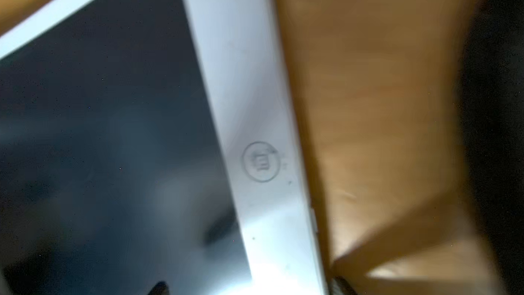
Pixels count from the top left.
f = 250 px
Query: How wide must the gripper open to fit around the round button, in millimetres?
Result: 14 millimeters
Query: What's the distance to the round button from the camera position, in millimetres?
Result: 89 millimeters
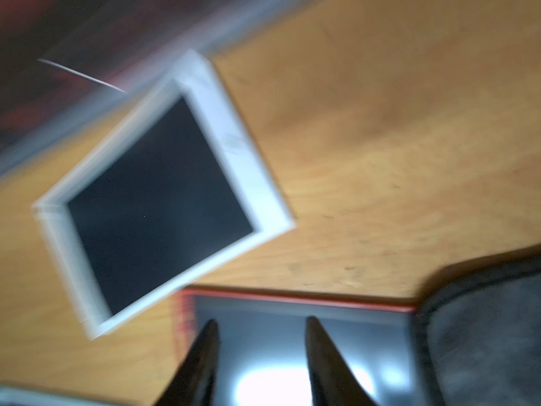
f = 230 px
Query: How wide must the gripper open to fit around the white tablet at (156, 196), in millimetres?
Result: 162 millimeters
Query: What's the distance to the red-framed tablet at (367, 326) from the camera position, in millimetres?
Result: 166 millimeters
